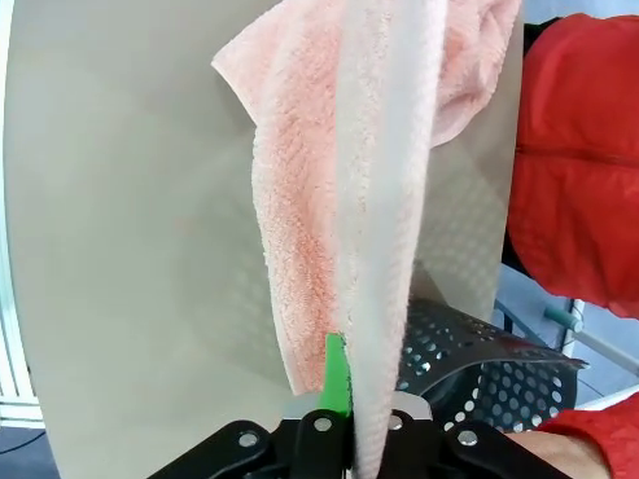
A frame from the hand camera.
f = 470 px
pixel (573, 250) depth value: 20.2 inches
pixel (482, 407) depth estimate: 22.7 inches
nearer item, pixel (96, 170) vs pixel (532, 290): Pixel (96, 170)
